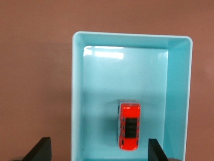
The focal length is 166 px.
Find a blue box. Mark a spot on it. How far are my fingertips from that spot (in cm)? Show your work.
Where the fingertips would meet: pixel (101, 142), depth: about 16.4 cm
Blue box: pixel (178, 90), depth: about 37.6 cm
Forward = object depth - fingertip depth = 37.6 - 16.4 = 21.2 cm
Right of the fingertips: about 16.3 cm
Down from the fingertips: about -4.1 cm
Distance = sqrt(forward^2 + right^2 + down^2) = sqrt(21.2^2 + 16.3^2 + (-4.1)^2) = 27.1 cm
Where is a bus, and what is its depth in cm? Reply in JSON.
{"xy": [129, 125], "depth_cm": 37.9}
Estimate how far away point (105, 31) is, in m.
0.419
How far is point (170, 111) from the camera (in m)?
0.411
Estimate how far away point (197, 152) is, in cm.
45.6
